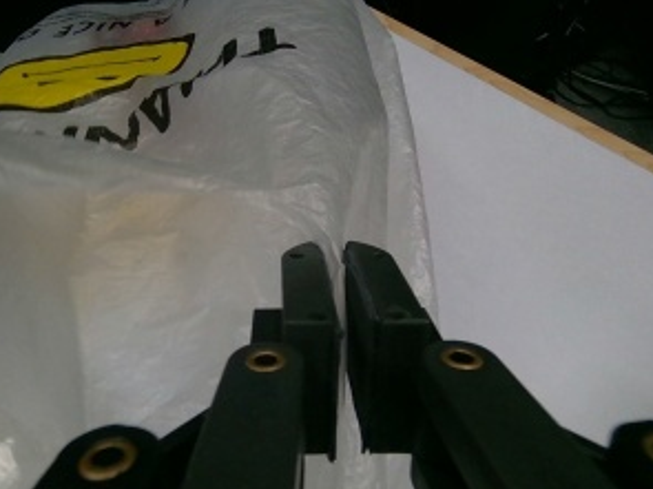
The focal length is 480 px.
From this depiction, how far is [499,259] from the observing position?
0.302 m

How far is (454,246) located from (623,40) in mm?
1877

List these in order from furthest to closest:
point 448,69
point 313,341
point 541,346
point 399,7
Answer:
point 399,7
point 448,69
point 541,346
point 313,341

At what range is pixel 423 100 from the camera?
0.413 meters

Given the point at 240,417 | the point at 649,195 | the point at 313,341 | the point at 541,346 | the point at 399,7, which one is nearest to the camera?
the point at 240,417

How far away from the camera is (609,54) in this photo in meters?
1.842

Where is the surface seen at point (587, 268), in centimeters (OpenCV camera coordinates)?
(15.8, 1.5, 30.3)

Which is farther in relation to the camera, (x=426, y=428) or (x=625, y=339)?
(x=625, y=339)

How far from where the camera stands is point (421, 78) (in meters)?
0.436

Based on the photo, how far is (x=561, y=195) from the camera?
344 millimetres

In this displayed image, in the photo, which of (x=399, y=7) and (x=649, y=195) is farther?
(x=399, y=7)

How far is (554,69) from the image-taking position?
5.529 ft

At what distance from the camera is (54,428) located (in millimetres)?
206

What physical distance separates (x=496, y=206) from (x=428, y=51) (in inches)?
8.30

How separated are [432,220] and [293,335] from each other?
10.10 inches

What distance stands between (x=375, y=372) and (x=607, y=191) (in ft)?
1.102

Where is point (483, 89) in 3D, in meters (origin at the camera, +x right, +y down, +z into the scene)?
(0.136, -0.135, 0.430)

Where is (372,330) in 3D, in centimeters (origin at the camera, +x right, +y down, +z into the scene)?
(0.7, 1.4, 7.9)

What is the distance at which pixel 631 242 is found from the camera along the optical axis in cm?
32.0

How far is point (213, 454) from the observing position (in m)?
0.051

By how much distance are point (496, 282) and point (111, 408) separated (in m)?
0.219

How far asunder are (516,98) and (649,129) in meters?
1.433

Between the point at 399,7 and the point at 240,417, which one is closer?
the point at 240,417
